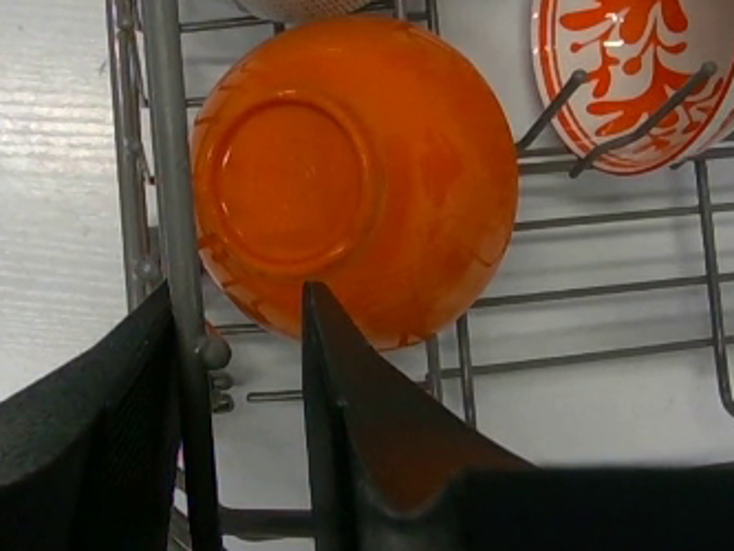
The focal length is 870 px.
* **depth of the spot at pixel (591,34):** 0.339 meters
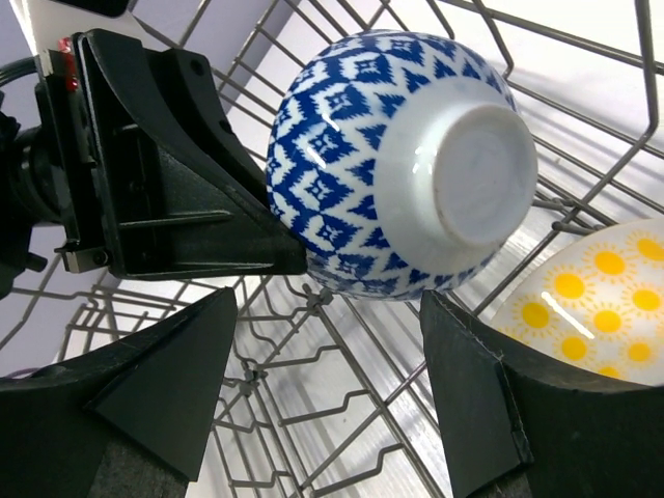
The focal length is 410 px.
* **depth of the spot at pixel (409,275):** 0.141 meters
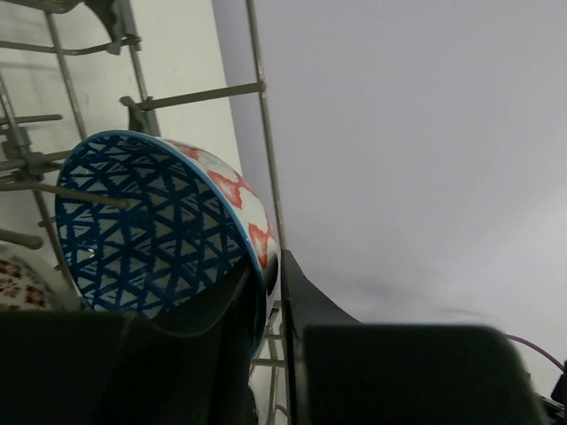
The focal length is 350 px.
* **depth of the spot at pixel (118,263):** 0.186 meters
